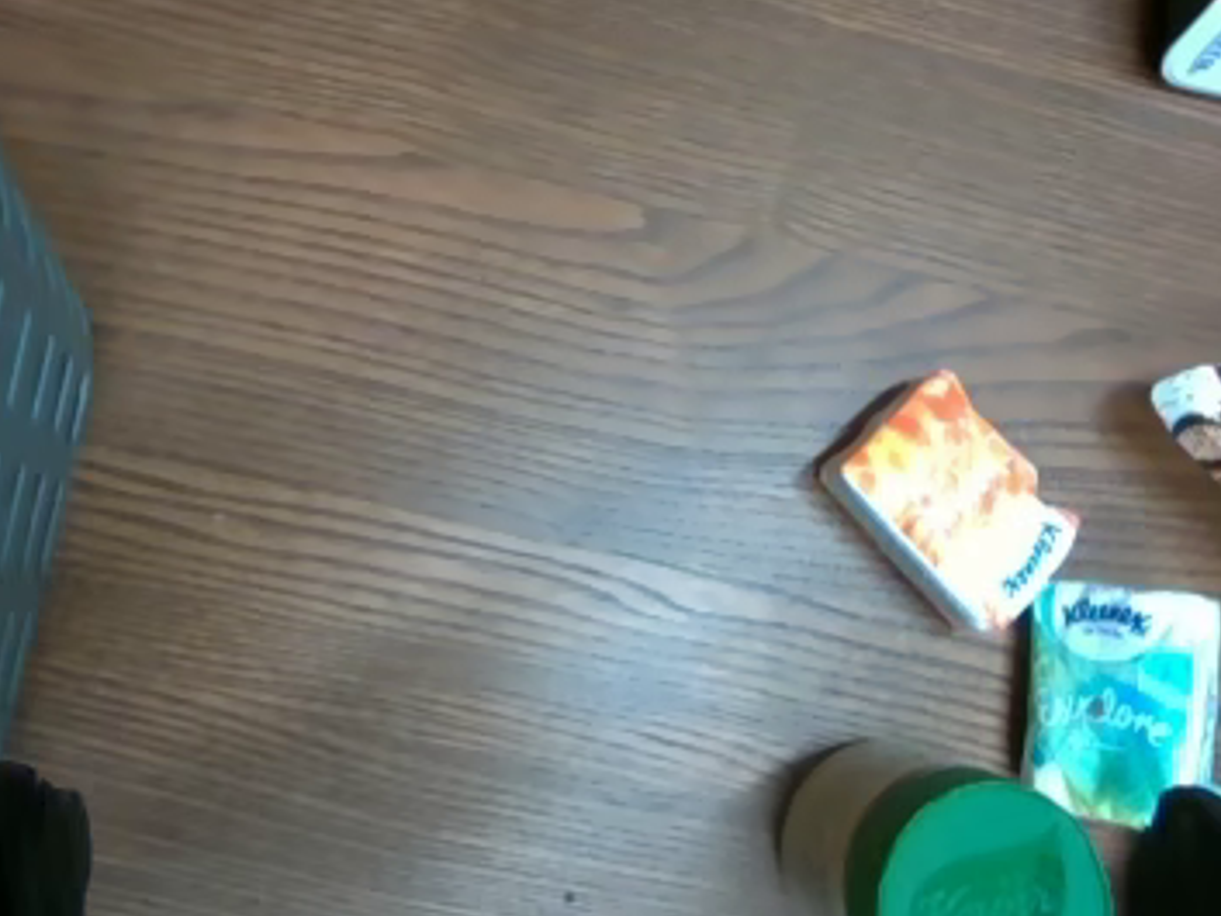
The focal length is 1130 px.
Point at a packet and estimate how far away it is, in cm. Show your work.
Position in the image: (1125, 644)
Edges: (1116, 819), (1128, 588)
Apparent size = sqrt((1128 - 1116)**2 + (819 - 588)**2) = 231 px
True size ~ 7.3 cm
Depth = focal length * true size / apparent size = 1130 * 7.3 / 231 = 35.7 cm
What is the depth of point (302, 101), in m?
0.389
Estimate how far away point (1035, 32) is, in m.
0.431
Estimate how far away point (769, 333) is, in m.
0.398
